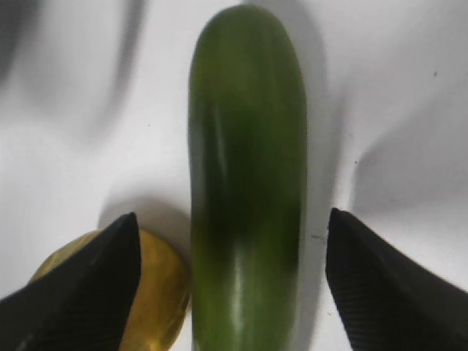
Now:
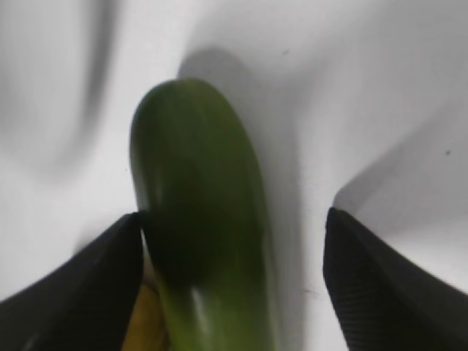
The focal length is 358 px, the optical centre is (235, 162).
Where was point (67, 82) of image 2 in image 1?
[101, 45]
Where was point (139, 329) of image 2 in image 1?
[154, 269]
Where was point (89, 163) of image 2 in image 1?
[117, 121]
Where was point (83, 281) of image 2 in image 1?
on the gripper
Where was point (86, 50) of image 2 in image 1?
[118, 13]
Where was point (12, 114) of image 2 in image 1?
[54, 82]
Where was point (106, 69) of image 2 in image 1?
[133, 29]
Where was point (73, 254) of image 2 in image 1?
[100, 217]
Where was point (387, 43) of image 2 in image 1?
out of view
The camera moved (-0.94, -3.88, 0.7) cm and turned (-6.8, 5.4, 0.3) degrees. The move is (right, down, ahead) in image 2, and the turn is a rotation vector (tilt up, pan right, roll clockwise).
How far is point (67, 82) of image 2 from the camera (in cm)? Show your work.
Same point in image 1: (101, 45)
Lens distortion: small
Corrected for the turn = (101, 45) rotated by (6.8, -5.4, -0.3) degrees = (52, -10)
Parallax in y = -10 - 82 = -92 px
Pixels from centre = -10 - 162 = -172 px
Depth = (focal length × move down - pixels from centre × move ahead) / parallax = (358 × (-3.88) - (-172) × 0.7) / (-92) = (-1389.04 - (-120.4)) / (-92) = -1268.64 / (-92) = 13.8 cm
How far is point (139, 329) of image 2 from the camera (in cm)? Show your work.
Same point in image 1: (154, 269)
Lens distortion: small
Corrected for the turn = (154, 269) rotated by (6.8, -5.4, -0.3) degrees = (121, 227)
Parallax in y = 227 - 329 = -102 px
Pixels from centre = 227 - 162 = 65 px
Depth = (focal length × move down - pixels from centre × move ahead) / parallax = (358 × (-3.88) - 65 × 0.7) / (-102) = (-1389.04 - 45.5) / (-102) = -1434.54 / (-102) = 14.1 cm
